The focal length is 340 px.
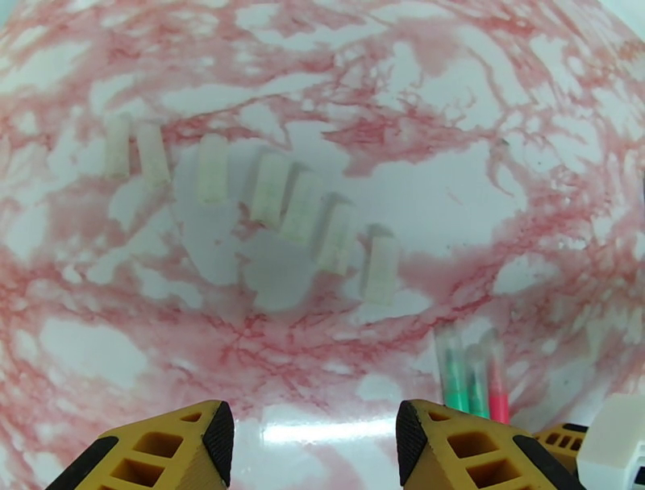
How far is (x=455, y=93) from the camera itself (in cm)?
20.1

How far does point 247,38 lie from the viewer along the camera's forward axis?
18.8cm

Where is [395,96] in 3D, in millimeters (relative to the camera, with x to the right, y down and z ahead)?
(50, -96, 195)

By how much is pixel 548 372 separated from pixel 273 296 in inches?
8.27

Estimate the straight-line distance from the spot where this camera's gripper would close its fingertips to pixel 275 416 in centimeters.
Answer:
9.9

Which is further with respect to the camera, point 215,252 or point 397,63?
point 397,63

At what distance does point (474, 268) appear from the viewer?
19.4 cm

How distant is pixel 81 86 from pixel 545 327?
37.2cm

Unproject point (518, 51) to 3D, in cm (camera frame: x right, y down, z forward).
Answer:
(17.5, -17.0, 21.4)

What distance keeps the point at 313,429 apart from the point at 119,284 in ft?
0.451

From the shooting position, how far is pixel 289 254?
0.182 m

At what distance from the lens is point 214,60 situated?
0.184 metres

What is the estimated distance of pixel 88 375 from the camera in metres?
0.162

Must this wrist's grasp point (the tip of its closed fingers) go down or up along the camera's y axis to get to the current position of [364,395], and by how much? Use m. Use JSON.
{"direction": "down", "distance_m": 0.035}

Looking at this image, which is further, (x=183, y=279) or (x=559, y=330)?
(x=559, y=330)

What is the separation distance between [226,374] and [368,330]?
82 millimetres

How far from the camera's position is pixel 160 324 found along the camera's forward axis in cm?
17.1

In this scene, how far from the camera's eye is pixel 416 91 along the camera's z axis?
19.7 centimetres

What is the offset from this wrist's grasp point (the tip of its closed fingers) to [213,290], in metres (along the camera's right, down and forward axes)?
(-0.056, -0.027, 0.086)

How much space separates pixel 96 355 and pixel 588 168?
39.7 cm

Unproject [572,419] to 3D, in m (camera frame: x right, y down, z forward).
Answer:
(0.226, 0.149, 0.199)

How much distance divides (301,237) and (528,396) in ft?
0.656

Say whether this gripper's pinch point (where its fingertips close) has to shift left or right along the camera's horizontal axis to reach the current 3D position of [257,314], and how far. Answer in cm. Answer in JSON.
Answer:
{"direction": "left", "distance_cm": 3.3}

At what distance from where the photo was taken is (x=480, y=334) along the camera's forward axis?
0.629 ft

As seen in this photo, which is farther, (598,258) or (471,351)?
(598,258)
